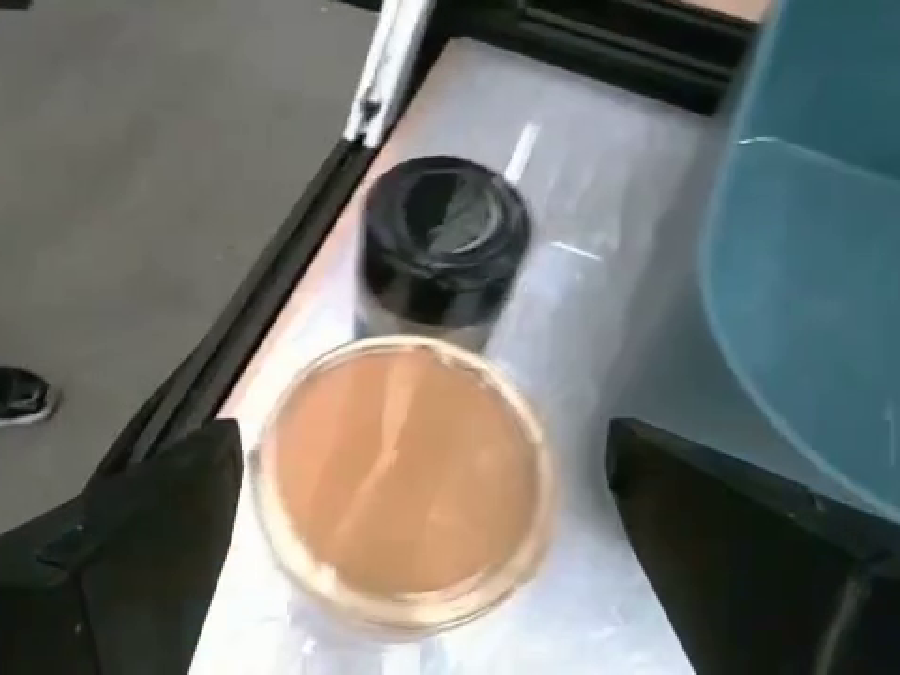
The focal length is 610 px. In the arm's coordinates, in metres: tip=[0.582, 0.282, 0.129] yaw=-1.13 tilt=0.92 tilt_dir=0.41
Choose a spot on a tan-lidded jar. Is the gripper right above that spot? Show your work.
Tan-lidded jar: pixel (404, 477)
Where the gripper would land: (419, 481)
Offset right in the image ≈ -0.004 m
Offset up in the image ≈ 0.002 m
Image right, in the arm's axes = (cos(yaw), sin(yaw)) = (cos(-1.13), sin(-1.13)) = (0.427, -0.904)
Image up, in the arm's axes = (-sin(yaw), cos(yaw)) = (0.904, 0.427)
Move = offset right × image right + offset up × image up = -0.004 × (0.427, -0.904) + 0.002 × (0.904, 0.427) = (0.000, 0.004) m
New position = tip + move = (0.582, 0.282) + (0.000, 0.004) = (0.582, 0.286) m
Distance to move = √(0.000² + 0.004²) = 0.004 m
Lined up (within 0.02 m)? 0.004 < 0.02, so yes
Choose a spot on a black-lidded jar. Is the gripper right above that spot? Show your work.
Black-lidded jar: pixel (441, 240)
Where the gripper would land: (419, 481)
Offset right in the image ≈ 0.007 m
Offset up in the image ≈ 0.059 m
Image right, in the arm's axes = (cos(yaw), sin(yaw)) = (cos(-1.13), sin(-1.13)) = (0.427, -0.904)
Image up, in the arm's axes = (-sin(yaw), cos(yaw)) = (0.904, 0.427)
Move = offset right × image right + offset up × image up = 0.007 × (0.427, -0.904) + 0.059 × (0.904, 0.427) = (0.056, 0.019) m
New position = tip + move = (0.582, 0.282) + (0.056, 0.019) = (0.638, 0.301) m
Distance to move = √(0.056² + 0.019²) = 0.059 m
Lined up (within 0.02 m)? 0.059 ≥ 0.02, so no
